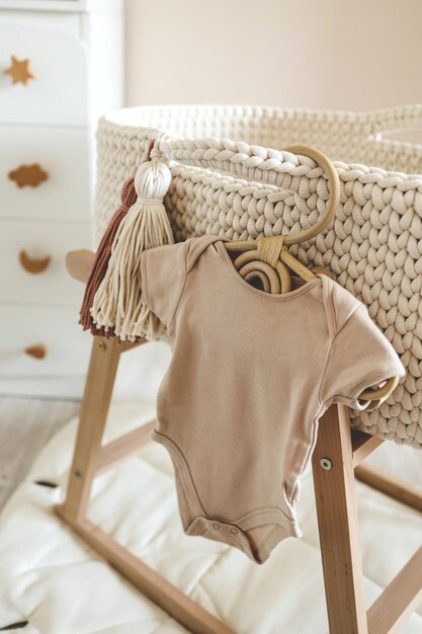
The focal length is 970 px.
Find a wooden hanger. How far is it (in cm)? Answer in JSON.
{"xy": [278, 257], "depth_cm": 106.4}
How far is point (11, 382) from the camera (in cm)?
202.3
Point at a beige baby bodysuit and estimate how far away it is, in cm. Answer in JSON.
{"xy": [250, 388], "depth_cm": 110.5}
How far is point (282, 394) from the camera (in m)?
1.067
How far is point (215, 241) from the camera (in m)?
1.108
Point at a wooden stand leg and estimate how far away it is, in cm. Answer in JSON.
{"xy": [91, 424], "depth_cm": 148.8}
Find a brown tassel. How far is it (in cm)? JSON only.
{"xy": [105, 256], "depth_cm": 119.7}
